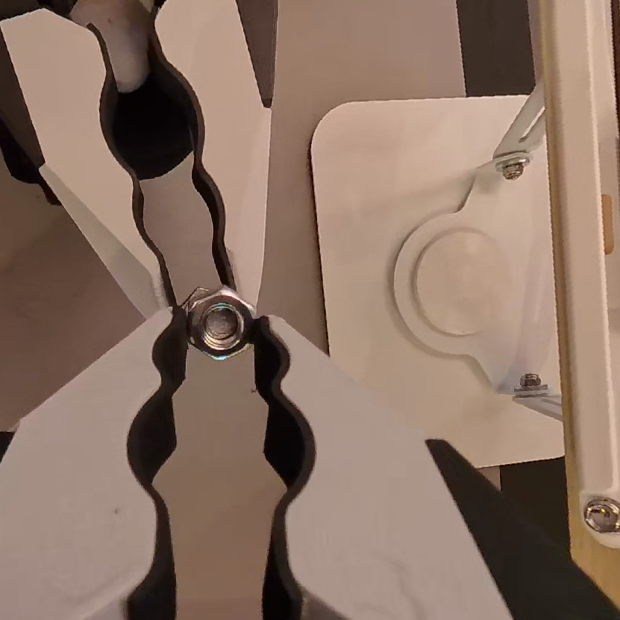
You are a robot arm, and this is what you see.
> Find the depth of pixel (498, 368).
Around 15.3 in.
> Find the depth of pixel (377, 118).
Around 15.3 in.
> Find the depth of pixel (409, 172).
Around 15.4 in.
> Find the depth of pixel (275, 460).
Around 4.2 in.
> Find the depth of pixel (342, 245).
Around 14.7 in.
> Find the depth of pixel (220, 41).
Around 7.1 in.
